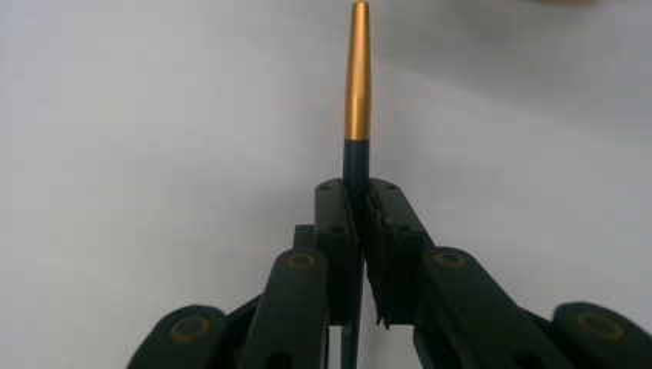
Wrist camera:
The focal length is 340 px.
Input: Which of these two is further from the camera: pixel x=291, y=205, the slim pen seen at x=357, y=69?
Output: Pixel x=291, y=205
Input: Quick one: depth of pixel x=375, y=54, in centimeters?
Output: 11.9 cm
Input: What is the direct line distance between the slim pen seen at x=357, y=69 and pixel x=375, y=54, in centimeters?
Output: 4.5 cm
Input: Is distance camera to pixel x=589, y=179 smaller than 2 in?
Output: No
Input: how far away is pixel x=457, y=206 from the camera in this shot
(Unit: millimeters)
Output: 128 mm
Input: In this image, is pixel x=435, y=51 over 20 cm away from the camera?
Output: No
